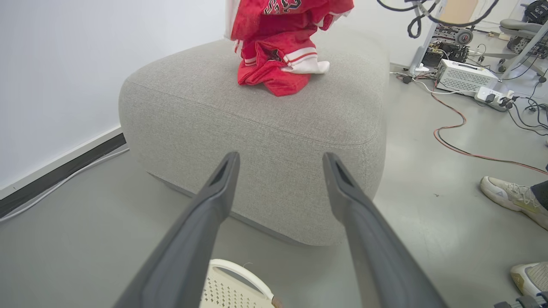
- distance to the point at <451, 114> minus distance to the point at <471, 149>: 0.233 metres
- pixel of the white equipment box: <464, 77>
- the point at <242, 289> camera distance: 0.311 metres
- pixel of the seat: <257, 128>
